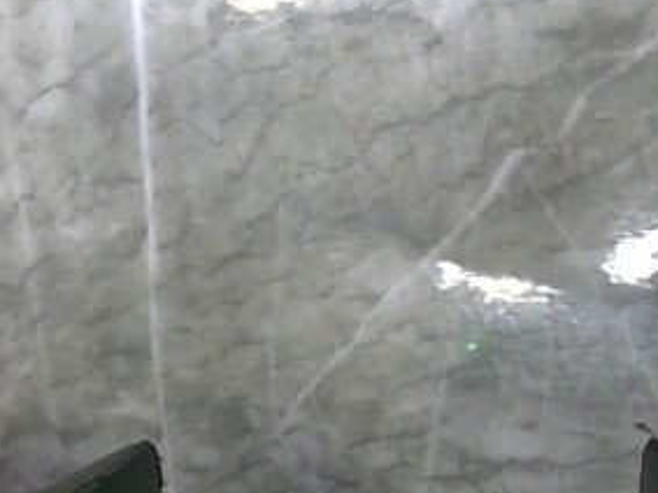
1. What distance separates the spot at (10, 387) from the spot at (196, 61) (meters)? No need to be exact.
Straight line: 0.12 m.
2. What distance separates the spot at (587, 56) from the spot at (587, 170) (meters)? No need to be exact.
Straight line: 0.02 m.
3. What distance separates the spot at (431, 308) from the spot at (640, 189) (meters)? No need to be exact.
Straight line: 0.05 m.
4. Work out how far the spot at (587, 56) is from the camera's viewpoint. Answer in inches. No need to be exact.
It's 6 in away.
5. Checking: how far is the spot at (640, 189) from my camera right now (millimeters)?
Roughly 149 mm from the viewpoint.
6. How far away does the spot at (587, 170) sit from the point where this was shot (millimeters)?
Estimated at 153 mm.
